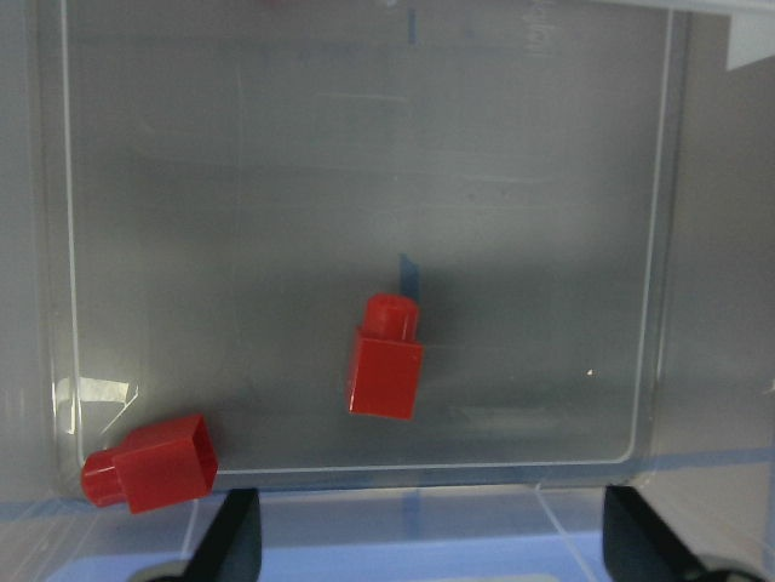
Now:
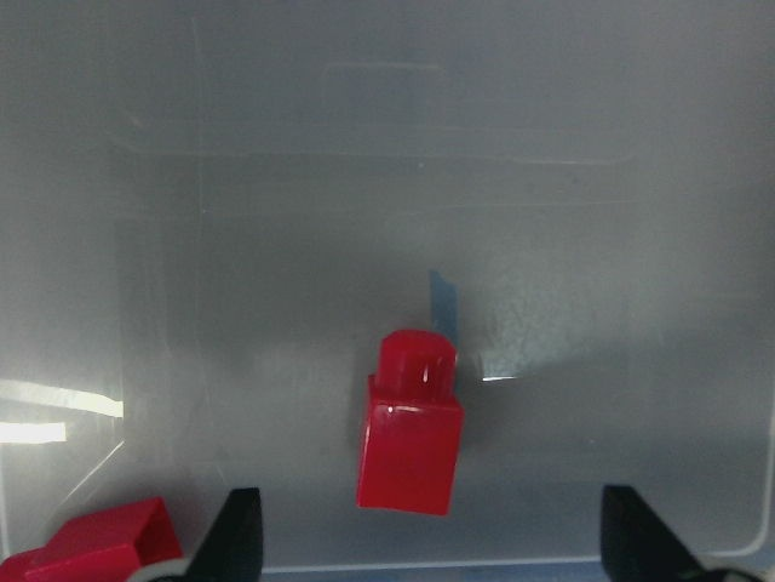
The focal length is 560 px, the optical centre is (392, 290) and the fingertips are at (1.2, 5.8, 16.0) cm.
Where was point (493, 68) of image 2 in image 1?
[447, 108]
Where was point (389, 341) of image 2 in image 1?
[372, 300]
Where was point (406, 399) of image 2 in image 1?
[384, 338]
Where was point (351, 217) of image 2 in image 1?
[345, 214]
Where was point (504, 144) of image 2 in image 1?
[454, 165]
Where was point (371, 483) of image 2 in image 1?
[359, 394]
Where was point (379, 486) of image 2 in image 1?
[365, 397]
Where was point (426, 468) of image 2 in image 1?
[397, 385]
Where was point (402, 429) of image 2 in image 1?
[381, 358]
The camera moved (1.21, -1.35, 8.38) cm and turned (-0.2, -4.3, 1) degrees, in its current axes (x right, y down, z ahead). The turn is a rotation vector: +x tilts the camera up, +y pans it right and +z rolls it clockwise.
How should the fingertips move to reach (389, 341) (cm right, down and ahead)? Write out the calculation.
In image 1: (372, 300)
Lens distortion: small
Corrected for the turn = (372, 300) rotated by (0.2, 4.3, -1) degrees = (414, 298)
Disparity in y = 298 - 341 = -43 px
Pixels from centre = 298 - 290 = 8 px
Depth = (focal length * move down - pixels from centre * move ahead) / disparity = (560 * (-1.35) - 8 * 8.38) / (-43) = (-756 - 67.04) / (-43) = -823.04 / (-43) = 19.1 cm
Right of the camera = (x - centre x) * depth / focal length = (389 - 392) * 19.1 / 560 = -0.1 cm
Down from the camera = (y - centre y) * depth / focal length = (341 - 290) * 19.1 / 560 = 1.7 cm
From the fingertips = (right, down, depth) - fingertips = (-0.1, 1.7, 19.1) - (1.2, 5.8, 16.0) = (-1.3, -4.1, 3.1) cm
Is that point where the fingertips would close? no
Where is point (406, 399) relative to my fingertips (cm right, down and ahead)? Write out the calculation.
In image 1: (384, 338)
Lens distortion: small
Corrected for the turn = (384, 338) rotated by (0.2, 4.3, -1) degrees = (427, 336)
Disparity in y = 336 - 399 = -63 px
Pixels from centre = 336 - 290 = 46 px
Depth = (focal length * move down - pixels from centre * move ahead) / disparity = (560 * (-1.35) - 46 * 8.38) / (-63) = (-756 - 385.48) / (-63) = -1141.48 / (-63) = 18.1 cm
Right of the camera = (x - centre x) * depth / focal length = (406 - 392) * 18.1 / 560 = 0.5 cm
Down from the camera = (y - centre y) * depth / focal length = (399 - 290) * 18.1 / 560 = 3.5 cm
From the fingertips = (right, down, depth) - fingertips = (0.5, 3.5, 18.1) - (1.2, 5.8, 16.0) = (-0.7, -2.3, 2.1) cm
Is that point where the fingertips would close? no
